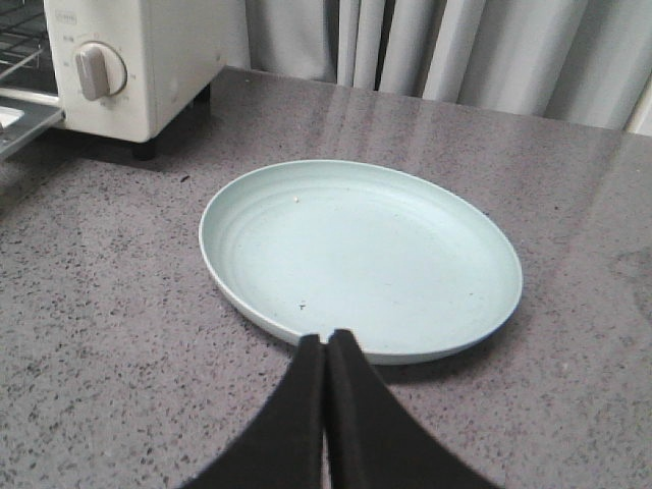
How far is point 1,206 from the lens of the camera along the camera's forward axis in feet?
1.09

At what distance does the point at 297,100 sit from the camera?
1.901ft

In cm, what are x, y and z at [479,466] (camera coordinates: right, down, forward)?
(6.7, 10.4, 22.6)

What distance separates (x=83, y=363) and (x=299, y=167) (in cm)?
20.7

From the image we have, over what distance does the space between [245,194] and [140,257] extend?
0.08 m

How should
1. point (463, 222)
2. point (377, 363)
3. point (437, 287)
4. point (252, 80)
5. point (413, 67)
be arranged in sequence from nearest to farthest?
point (377, 363)
point (437, 287)
point (463, 222)
point (252, 80)
point (413, 67)

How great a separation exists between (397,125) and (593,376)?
34.8cm

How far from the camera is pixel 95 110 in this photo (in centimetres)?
36.5

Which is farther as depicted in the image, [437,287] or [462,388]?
[437,287]

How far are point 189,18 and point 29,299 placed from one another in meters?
0.25

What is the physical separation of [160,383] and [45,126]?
0.726 feet

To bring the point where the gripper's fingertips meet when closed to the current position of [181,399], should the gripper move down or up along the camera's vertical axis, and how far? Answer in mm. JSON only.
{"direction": "down", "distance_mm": 45}

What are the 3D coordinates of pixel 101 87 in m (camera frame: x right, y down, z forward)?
(-0.156, -0.100, 0.343)

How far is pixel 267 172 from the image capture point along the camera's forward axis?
37.1cm

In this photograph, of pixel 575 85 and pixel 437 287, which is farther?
pixel 575 85

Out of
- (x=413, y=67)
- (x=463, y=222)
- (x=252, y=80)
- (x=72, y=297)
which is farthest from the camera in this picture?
(x=413, y=67)

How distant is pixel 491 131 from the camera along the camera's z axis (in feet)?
1.90

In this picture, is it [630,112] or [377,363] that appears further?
[630,112]

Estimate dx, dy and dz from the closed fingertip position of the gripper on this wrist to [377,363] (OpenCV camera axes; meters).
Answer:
(0.023, 0.032, 0.128)

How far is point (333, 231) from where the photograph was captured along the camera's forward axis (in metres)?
0.36

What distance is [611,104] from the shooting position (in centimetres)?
64.4

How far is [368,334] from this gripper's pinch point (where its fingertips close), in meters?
0.17

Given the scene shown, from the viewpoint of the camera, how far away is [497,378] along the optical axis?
270 millimetres

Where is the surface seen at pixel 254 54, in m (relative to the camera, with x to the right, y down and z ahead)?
(-0.104, -0.246, 0.686)

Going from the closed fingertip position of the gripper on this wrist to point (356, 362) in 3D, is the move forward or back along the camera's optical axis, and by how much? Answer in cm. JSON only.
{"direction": "back", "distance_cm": 2.1}

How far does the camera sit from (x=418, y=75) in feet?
2.20

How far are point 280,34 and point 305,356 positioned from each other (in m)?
0.64
